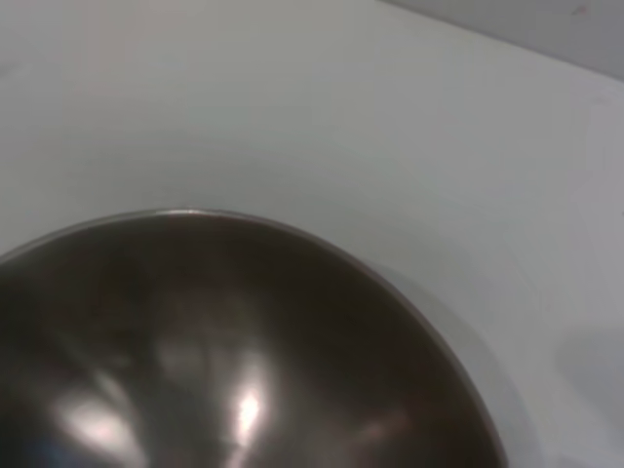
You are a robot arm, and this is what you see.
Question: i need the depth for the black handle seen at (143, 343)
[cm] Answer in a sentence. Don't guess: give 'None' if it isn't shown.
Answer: None

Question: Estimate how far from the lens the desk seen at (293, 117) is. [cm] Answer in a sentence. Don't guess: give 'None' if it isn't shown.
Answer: As far as I can tell, the desk seen at (293, 117) is 32.1 cm from the camera.

